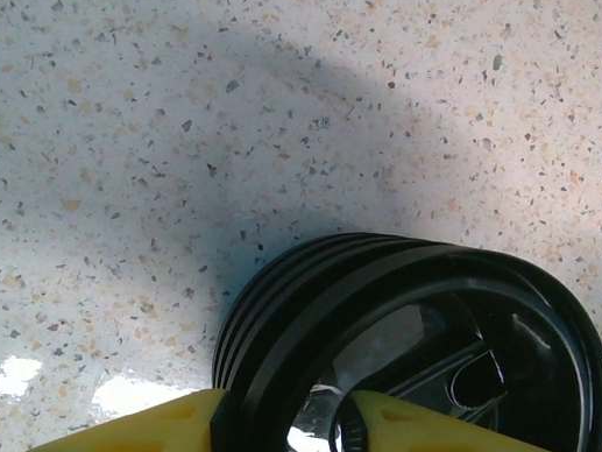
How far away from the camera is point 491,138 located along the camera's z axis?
169 millimetres

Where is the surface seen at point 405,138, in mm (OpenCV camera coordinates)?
(36, -30, 161)

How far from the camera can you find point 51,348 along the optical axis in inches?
5.44

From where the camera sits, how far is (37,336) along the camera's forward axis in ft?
0.449

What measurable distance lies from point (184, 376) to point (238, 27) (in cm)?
11.5

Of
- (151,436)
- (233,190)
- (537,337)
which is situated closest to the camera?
(151,436)

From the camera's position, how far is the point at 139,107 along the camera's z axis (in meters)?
0.138

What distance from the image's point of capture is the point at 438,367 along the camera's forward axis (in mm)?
107

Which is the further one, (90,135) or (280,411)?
(90,135)

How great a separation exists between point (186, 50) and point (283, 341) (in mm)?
100

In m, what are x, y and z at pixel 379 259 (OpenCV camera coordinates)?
(0.015, 0.007, 0.089)

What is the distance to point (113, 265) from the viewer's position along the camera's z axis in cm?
14.0

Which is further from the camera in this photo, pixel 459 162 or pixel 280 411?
pixel 459 162

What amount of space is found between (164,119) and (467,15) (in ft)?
0.359

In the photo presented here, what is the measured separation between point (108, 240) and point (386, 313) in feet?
0.313

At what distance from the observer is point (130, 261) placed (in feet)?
0.465

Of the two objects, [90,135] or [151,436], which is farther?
[90,135]

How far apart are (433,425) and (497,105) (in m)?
0.132

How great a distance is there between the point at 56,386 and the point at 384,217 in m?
0.123

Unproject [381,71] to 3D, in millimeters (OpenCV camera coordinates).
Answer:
(27, -52, 156)

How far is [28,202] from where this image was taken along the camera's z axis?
13.3 centimetres

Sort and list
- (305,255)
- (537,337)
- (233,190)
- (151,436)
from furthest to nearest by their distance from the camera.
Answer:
1. (233,190)
2. (305,255)
3. (537,337)
4. (151,436)

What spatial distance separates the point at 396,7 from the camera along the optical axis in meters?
0.155
